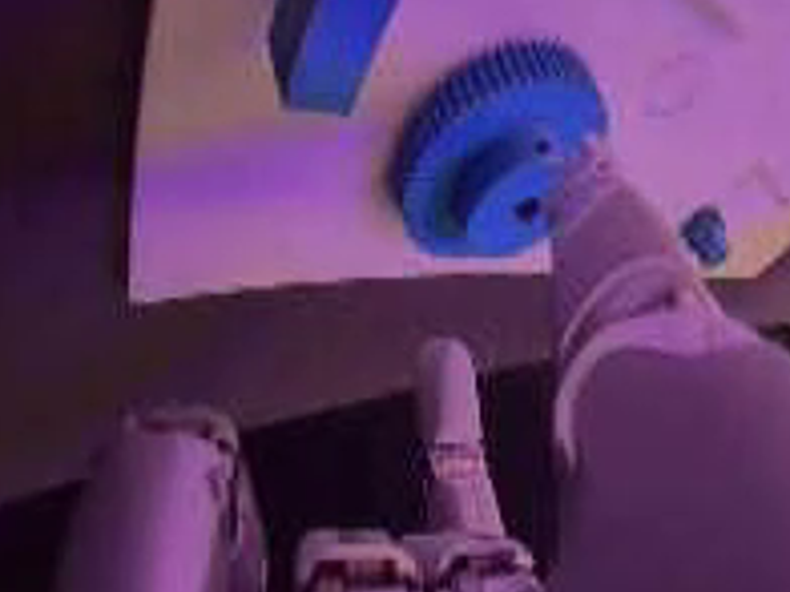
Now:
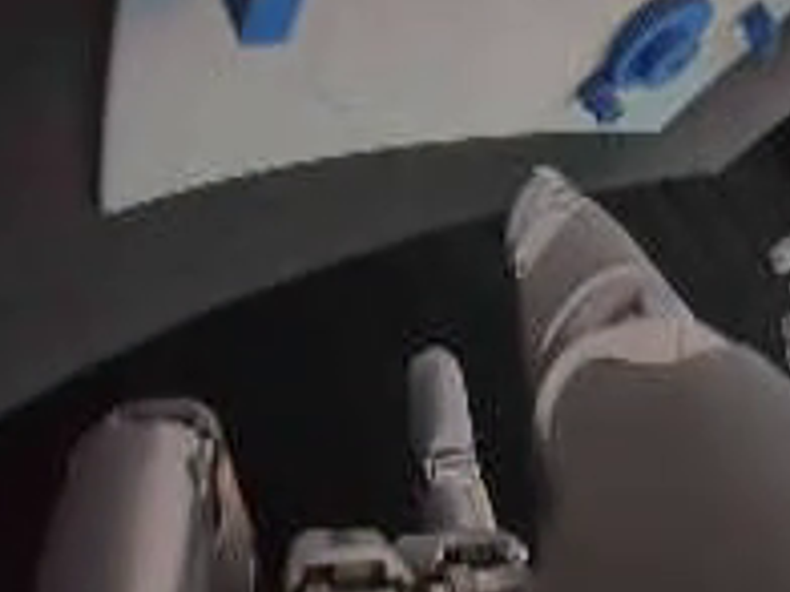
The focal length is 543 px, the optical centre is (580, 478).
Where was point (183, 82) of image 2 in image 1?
[225, 155]
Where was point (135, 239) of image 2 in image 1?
[165, 333]
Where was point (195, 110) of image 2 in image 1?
[241, 194]
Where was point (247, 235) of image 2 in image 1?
[305, 352]
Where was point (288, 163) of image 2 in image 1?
[354, 275]
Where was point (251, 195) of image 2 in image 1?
[310, 307]
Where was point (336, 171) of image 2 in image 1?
[411, 292]
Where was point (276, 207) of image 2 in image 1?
[339, 325]
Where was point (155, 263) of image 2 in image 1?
[193, 369]
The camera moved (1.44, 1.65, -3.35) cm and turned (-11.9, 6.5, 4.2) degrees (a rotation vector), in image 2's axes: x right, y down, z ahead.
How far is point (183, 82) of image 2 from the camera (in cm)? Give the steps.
Same point in image 1: (225, 155)
Lens distortion: too large to triangulate
Estimated depth ≈ 10.5 cm
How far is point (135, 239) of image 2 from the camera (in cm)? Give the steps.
Same point in image 1: (165, 333)
Lens distortion: too large to triangulate
Estimated depth ≈ 13.7 cm
